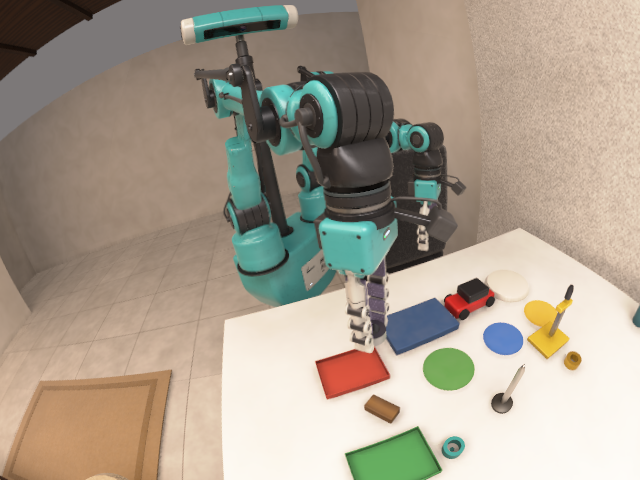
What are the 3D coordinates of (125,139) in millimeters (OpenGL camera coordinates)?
(-3177, 1642, -3510)

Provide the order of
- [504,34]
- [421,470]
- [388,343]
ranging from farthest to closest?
[504,34] > [388,343] > [421,470]

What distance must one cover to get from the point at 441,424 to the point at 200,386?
1.495m

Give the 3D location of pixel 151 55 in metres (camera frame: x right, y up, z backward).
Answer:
(-2.647, 2.898, -3.069)

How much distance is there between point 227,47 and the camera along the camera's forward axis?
3358 millimetres

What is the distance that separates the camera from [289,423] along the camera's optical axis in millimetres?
471

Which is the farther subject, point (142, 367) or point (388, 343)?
point (142, 367)

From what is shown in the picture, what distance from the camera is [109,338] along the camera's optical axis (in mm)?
1864

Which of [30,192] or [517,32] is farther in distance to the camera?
[30,192]

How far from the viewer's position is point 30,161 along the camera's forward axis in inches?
117.13

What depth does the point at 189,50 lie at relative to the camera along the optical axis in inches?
126.74

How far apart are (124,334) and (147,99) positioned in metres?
3.528

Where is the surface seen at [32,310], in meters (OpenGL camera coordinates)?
(-4.358, -1.069, -2.429)

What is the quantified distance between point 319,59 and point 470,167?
136.68 inches

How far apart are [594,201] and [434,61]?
1327mm

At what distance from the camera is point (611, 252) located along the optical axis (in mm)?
571

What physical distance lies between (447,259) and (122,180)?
4875 mm

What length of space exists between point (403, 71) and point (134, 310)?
3.212 meters

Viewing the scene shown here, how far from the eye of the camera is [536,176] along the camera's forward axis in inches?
34.28

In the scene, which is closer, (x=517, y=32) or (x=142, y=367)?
(x=517, y=32)

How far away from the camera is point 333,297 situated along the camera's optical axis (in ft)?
2.693

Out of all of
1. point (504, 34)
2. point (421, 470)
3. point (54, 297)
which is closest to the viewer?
point (421, 470)

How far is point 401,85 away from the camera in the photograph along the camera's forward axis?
191.3cm
